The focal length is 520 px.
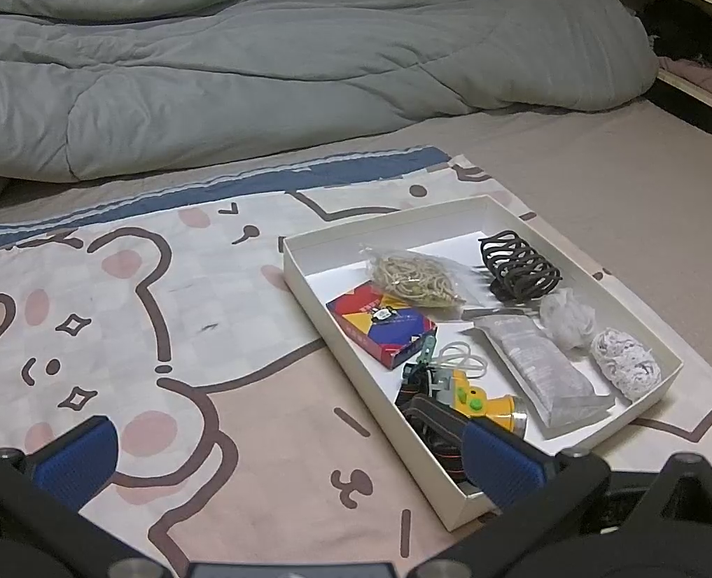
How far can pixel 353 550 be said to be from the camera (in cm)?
31.9

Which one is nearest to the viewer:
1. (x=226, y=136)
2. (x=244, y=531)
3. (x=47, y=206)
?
(x=244, y=531)

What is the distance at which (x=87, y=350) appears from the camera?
0.432m

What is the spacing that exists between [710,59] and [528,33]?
66.9 centimetres

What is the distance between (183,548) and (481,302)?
14.55 inches

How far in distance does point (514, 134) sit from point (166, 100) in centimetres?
62.4

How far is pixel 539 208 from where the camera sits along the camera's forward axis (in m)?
0.729

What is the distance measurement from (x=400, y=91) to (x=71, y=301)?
649mm

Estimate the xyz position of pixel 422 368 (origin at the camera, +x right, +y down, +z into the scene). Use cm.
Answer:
(5.1, 6.0, 39.5)

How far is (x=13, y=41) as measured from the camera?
63.5cm

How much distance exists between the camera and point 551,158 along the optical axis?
868mm

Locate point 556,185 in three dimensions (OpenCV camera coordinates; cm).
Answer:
(32.5, -16.6, 79.0)

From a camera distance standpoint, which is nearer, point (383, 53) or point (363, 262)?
point (363, 262)

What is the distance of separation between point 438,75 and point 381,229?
481 mm

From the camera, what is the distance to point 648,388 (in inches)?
16.16

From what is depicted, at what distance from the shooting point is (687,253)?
67.5cm

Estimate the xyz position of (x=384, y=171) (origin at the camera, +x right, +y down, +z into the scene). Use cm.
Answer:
(4.2, -16.8, 73.9)

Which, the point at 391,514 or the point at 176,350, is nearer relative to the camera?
the point at 391,514

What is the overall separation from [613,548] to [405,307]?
16.82 inches

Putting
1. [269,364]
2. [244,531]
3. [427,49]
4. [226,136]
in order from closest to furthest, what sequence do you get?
[244,531], [269,364], [226,136], [427,49]

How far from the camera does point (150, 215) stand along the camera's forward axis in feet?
1.868

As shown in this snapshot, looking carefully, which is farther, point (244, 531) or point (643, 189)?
point (643, 189)

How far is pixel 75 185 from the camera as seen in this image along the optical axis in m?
0.685
